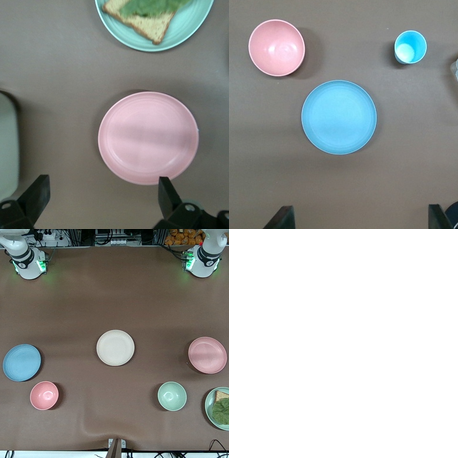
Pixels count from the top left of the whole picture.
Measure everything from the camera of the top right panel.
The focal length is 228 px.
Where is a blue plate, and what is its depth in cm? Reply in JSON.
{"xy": [339, 116], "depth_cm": 62.8}
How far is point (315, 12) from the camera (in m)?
0.594
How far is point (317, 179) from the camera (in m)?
0.648
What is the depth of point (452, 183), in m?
0.665
